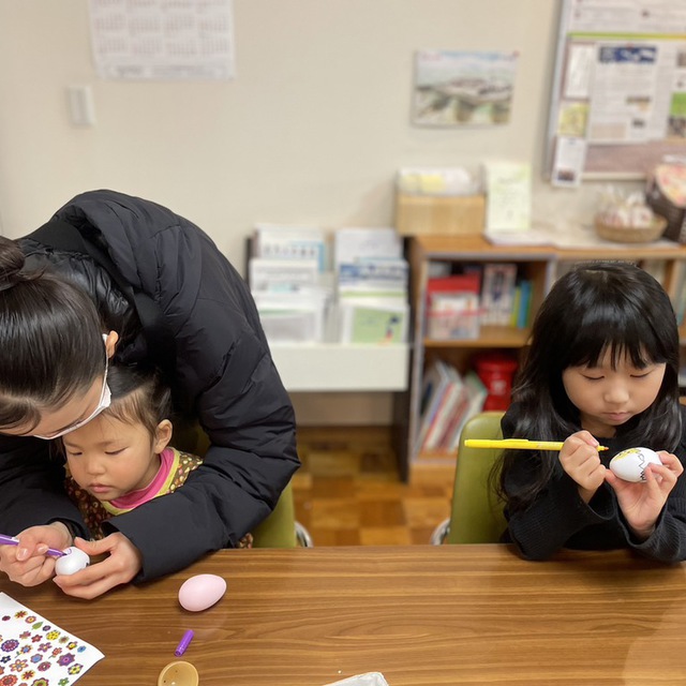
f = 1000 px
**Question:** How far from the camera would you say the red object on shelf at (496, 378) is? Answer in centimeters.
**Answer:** Looking through the camera, the red object on shelf at (496, 378) is about 264.0 centimeters away.

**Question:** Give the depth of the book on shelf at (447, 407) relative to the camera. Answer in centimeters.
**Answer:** The book on shelf at (447, 407) has a depth from the camera of 263.1 centimeters.

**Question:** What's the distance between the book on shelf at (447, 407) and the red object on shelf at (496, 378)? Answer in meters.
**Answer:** The book on shelf at (447, 407) and the red object on shelf at (496, 378) are 0.151 meters apart.

